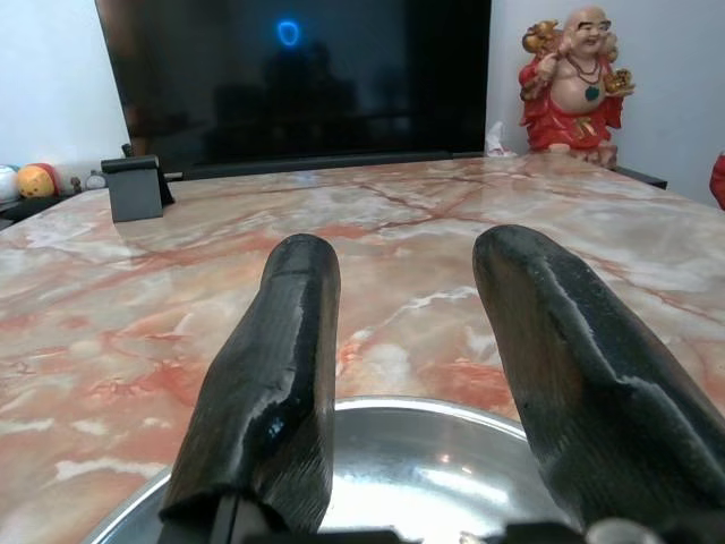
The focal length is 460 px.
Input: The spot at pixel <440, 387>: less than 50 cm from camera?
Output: yes
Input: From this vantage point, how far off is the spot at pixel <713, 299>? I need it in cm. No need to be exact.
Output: about 32 cm
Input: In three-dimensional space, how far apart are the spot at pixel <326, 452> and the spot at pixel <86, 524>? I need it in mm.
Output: about 178 mm
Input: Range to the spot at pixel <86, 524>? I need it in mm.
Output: about 189 mm
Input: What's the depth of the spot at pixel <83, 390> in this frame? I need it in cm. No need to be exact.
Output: about 27 cm
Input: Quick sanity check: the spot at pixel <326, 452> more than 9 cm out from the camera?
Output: no
